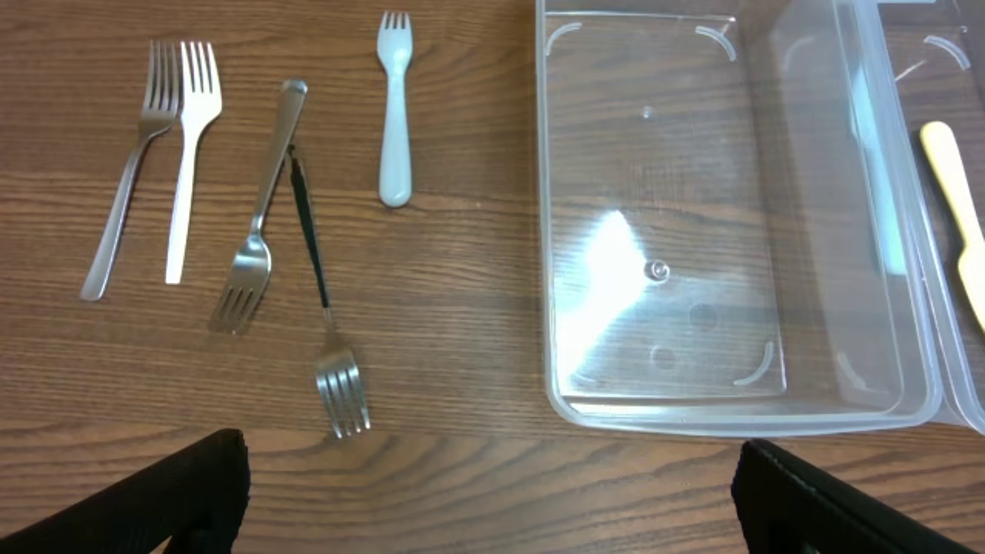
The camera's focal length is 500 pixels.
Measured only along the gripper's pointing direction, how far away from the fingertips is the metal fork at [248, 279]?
Ignoring sideways offset, the metal fork at [248, 279] is ahead of the fingertips along the tool axis by 220 mm.

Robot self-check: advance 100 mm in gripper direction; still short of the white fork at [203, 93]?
yes

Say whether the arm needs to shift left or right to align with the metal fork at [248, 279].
Relative to my fingers, the metal fork at [248, 279] is on my left.

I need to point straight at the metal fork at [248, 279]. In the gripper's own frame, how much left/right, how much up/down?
The sideways and vertical offset from the gripper's axis to the metal fork at [248, 279] is 160 mm to the left and 71 mm down.

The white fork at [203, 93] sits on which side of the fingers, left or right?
To center on the white fork at [203, 93], the arm must translate left.

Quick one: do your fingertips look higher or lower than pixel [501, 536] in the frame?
In the frame, the fingertips appear higher than pixel [501, 536].

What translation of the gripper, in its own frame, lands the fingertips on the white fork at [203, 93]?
The fingertips will meet the white fork at [203, 93] after a gripper-frame move of 208 mm to the left, 35 mm up and 305 mm forward.

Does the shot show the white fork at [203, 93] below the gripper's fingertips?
No.

